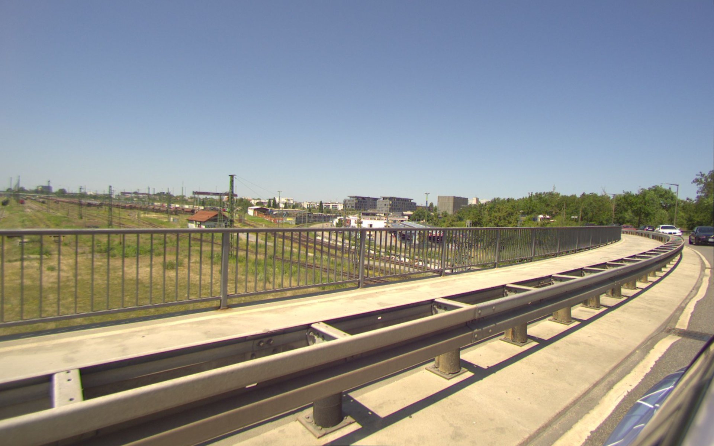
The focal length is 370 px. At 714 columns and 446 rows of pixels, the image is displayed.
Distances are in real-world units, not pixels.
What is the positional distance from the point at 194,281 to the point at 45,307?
15.4 metres

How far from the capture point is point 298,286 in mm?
43539

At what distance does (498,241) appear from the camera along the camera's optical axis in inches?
367

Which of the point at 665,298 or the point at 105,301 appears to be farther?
the point at 105,301

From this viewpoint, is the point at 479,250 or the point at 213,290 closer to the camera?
the point at 479,250

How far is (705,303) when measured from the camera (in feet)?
22.0

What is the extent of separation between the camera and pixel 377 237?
21.0ft

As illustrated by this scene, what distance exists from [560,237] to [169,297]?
1408 inches

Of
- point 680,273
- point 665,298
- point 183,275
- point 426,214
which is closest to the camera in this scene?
point 665,298

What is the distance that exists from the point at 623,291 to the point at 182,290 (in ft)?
135

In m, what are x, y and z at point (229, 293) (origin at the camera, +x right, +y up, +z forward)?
(-12.99, -7.64, 39.12)

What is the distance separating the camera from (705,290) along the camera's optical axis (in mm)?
8077

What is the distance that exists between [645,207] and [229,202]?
76489mm

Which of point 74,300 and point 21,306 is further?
point 74,300

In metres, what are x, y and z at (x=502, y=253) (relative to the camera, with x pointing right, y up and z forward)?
(3.85, -0.85, 9.46)

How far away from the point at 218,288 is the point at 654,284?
4040 cm

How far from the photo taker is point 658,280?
8.63 m

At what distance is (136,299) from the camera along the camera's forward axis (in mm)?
35935

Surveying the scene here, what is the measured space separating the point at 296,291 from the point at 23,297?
25262 mm

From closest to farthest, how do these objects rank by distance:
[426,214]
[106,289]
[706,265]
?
[706,265] < [106,289] < [426,214]

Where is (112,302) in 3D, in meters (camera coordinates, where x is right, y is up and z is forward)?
(-22.34, -7.50, 34.32)

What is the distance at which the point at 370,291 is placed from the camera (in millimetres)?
39895

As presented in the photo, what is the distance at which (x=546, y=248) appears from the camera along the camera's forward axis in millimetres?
11792
